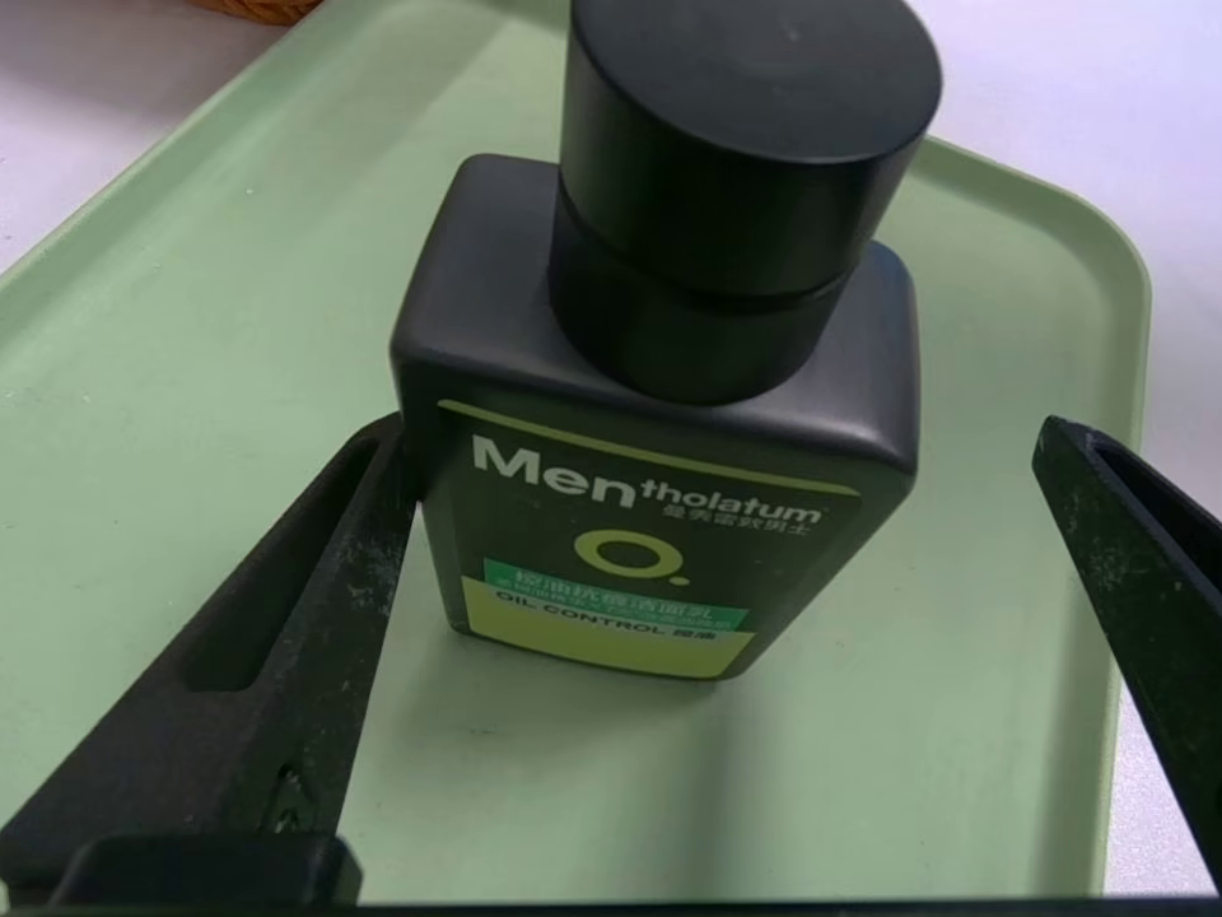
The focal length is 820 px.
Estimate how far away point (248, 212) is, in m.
0.219
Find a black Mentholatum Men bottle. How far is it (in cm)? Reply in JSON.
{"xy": [656, 361], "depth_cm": 8.3}
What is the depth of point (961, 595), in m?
0.197
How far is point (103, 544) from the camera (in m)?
0.170
